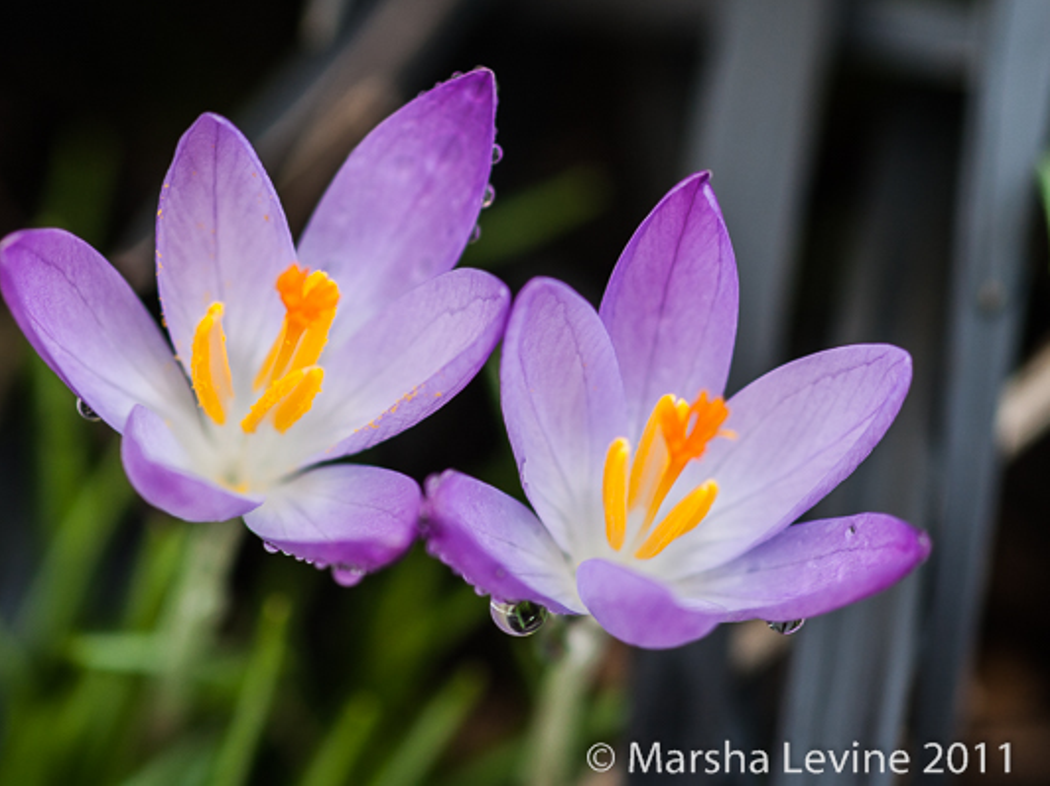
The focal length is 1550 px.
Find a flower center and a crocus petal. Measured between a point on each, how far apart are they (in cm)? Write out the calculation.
Flower center: pixel (282, 357), depth ≈ 13.6 cm
Crocus petal: pixel (562, 410), depth ≈ 12.8 cm
Offset across the image ≈ 2.4 cm
Depth offset = 13.6 − 12.8 = 0.8 cm
Total distance = √(offset across the image² + depth offset²) = √(2.4² + 0.8²) = 2.5 cm
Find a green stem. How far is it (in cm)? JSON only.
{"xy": [194, 613], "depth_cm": 14.1}
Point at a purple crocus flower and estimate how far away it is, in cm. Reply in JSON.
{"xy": [284, 327], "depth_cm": 13.3}
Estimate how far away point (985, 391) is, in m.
0.144
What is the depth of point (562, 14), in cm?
20.8
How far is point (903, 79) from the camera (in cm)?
18.4
